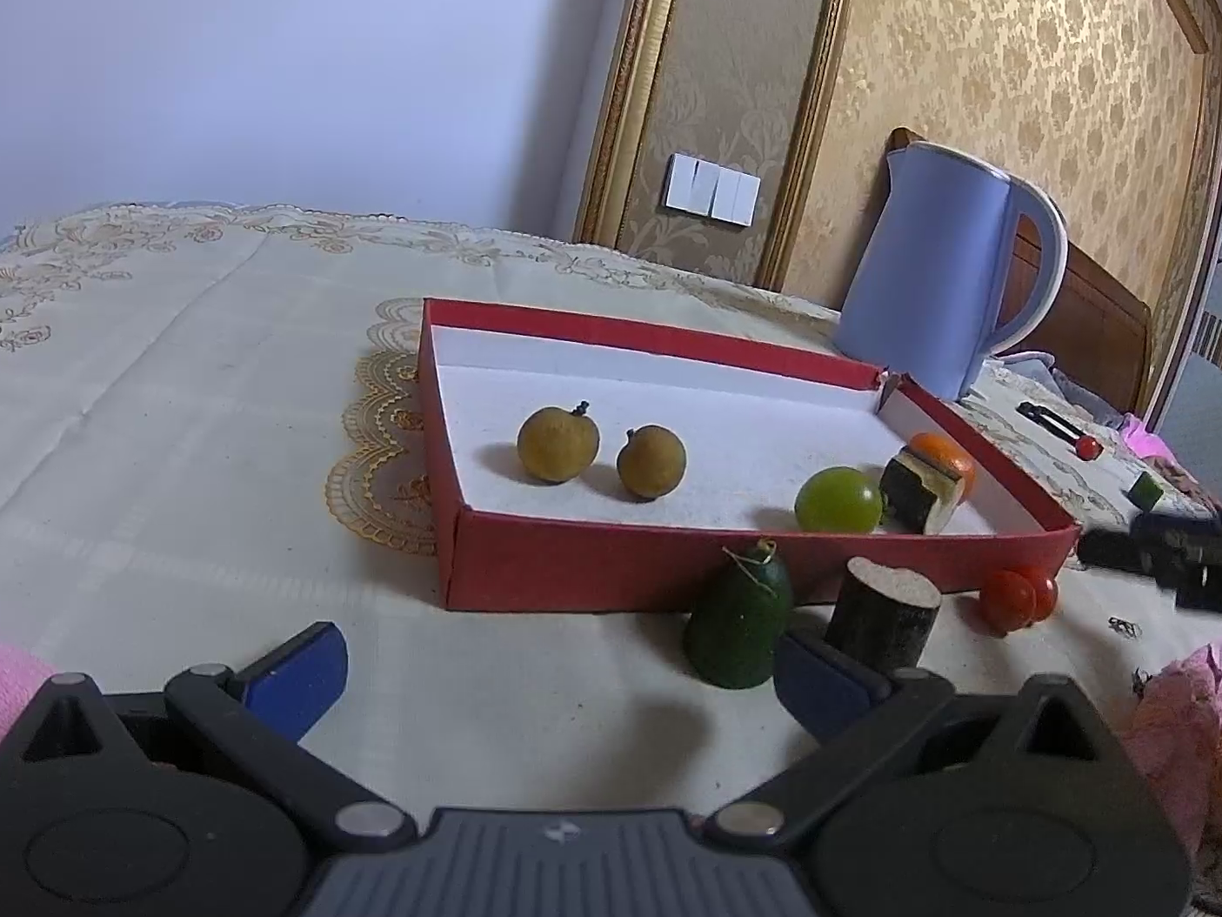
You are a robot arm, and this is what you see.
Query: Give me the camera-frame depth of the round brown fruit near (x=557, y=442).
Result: 0.231 m
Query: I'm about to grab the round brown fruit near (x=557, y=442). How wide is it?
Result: 0.030 m
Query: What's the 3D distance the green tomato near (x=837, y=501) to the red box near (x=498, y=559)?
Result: 0.134 m
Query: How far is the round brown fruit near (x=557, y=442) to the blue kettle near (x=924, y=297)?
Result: 0.442 m
